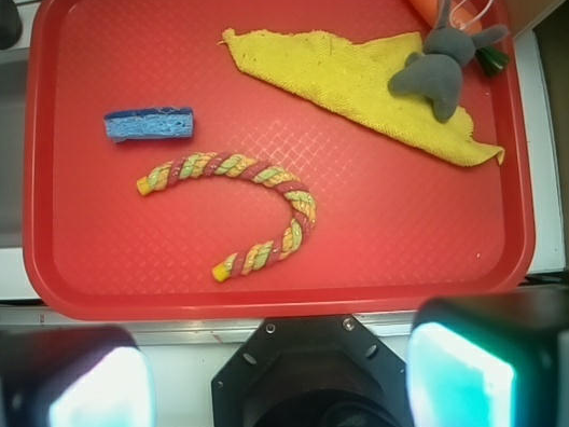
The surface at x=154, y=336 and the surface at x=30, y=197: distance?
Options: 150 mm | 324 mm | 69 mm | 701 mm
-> 150 mm
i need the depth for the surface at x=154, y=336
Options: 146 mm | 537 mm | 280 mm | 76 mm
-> 280 mm
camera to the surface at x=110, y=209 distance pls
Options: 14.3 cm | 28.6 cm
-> 28.6 cm
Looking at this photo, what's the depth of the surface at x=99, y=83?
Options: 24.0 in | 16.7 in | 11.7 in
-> 11.7 in
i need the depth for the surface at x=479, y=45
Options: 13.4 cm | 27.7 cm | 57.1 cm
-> 27.7 cm
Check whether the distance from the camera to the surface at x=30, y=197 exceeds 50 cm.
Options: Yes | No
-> No
